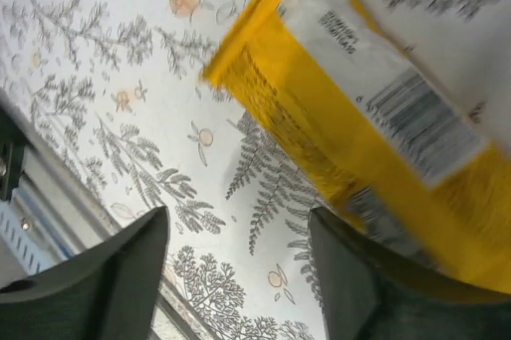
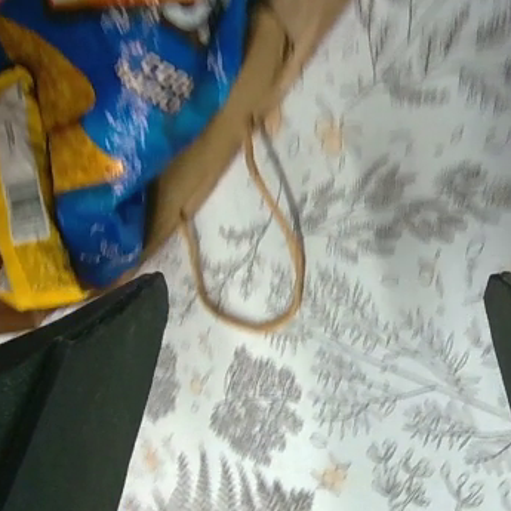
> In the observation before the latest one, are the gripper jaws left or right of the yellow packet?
left
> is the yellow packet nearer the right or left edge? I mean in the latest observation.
left
